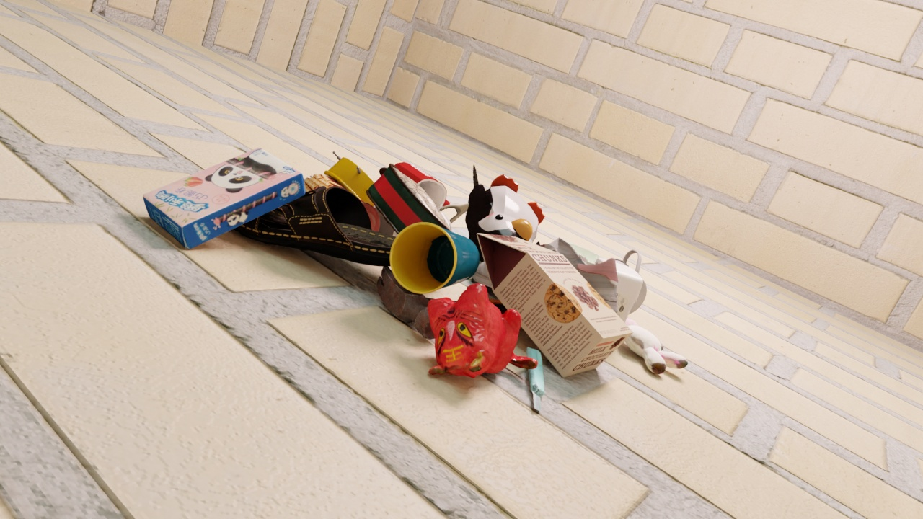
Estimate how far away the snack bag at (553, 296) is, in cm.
83.2
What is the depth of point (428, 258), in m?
0.734
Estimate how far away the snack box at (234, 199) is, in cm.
75.0
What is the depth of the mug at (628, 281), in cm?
114.7
